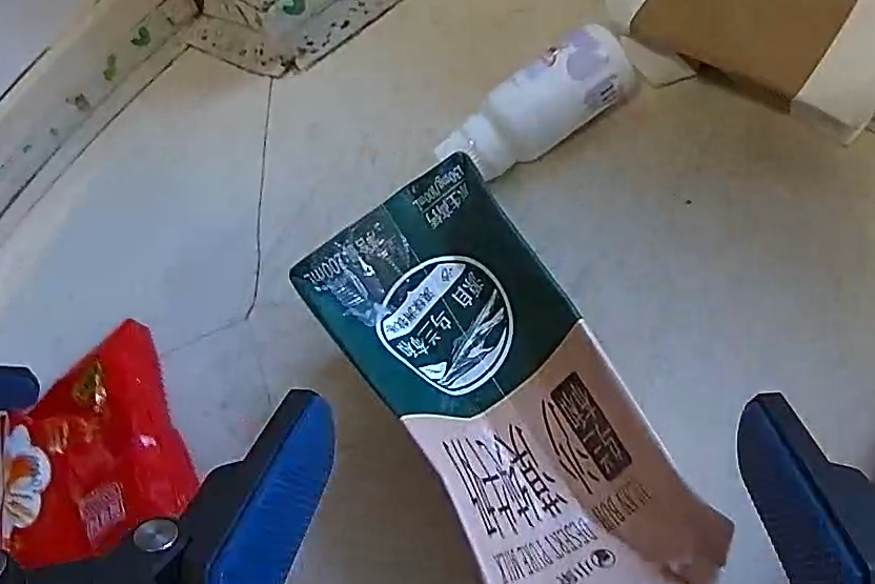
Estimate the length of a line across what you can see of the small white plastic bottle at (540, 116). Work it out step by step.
Actual size ~ 2.4 cm
Edge pixels: (511, 73), (558, 143)
Size in the image = sqrt((558 - 511)**2 + (143 - 73)**2) = 84 px
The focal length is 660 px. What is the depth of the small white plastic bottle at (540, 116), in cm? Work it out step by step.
Distance from the camera = focal length * actual size / size in the image = 660 * 2.4 / 84 = 18.9 cm
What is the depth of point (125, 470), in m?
0.148
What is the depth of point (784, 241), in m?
0.168
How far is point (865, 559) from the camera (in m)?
0.066
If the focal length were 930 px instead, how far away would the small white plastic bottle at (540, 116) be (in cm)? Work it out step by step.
Distance from the camera = focal length * actual size / size in the image = 930 * 2.4 / 84 = 26.6 cm
